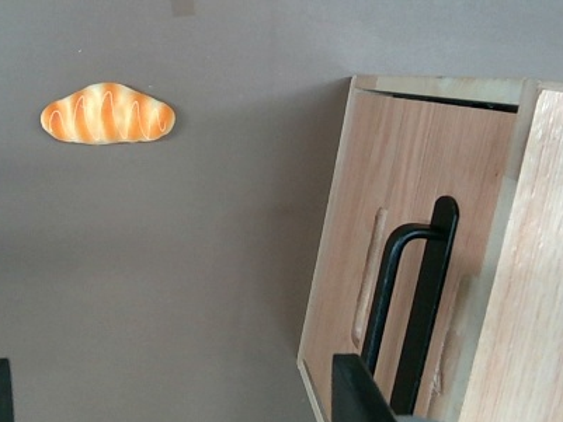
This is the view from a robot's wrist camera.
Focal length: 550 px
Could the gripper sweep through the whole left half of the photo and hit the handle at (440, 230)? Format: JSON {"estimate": "no"}
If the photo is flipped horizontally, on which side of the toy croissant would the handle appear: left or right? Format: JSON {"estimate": "left"}
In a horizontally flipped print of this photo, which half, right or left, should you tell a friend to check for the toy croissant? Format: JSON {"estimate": "right"}
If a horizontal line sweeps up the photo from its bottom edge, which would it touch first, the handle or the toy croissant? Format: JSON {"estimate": "the handle"}
